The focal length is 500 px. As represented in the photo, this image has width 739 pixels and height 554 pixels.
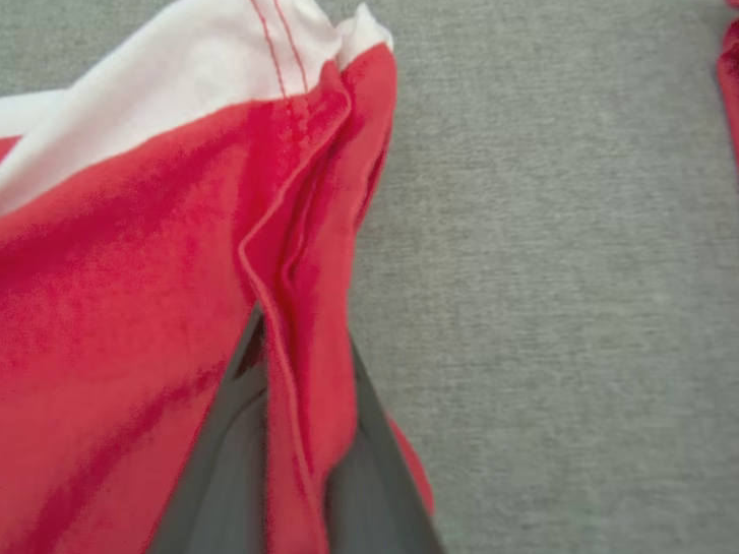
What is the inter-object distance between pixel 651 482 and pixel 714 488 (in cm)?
1.3

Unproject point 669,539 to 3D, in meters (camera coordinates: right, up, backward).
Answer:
(0.058, -0.051, -0.109)

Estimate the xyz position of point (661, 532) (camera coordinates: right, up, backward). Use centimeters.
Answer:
(5.6, -5.0, -10.9)

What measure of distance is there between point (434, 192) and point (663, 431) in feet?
0.231

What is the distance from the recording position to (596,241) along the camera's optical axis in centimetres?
13.1

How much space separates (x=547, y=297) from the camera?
0.405 ft

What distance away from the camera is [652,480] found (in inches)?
4.42

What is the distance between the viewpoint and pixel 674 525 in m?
0.110

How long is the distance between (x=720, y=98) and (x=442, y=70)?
7.7 cm

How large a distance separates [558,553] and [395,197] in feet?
0.268

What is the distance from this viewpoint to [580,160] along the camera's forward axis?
0.456ft

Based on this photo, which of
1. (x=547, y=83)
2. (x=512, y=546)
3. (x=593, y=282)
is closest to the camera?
(x=512, y=546)

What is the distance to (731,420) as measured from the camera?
119 mm

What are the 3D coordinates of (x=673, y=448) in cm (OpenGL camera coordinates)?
(6.1, -3.5, -11.5)

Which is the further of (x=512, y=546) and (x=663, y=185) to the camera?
(x=663, y=185)

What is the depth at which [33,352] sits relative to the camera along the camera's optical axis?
3.63 inches

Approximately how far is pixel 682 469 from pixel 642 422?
11 millimetres

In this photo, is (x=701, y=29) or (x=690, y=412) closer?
(x=690, y=412)

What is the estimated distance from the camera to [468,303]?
0.394 feet

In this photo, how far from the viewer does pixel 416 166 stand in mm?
132

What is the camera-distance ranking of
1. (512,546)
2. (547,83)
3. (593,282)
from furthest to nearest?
(547,83) → (593,282) → (512,546)

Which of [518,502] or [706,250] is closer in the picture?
[518,502]
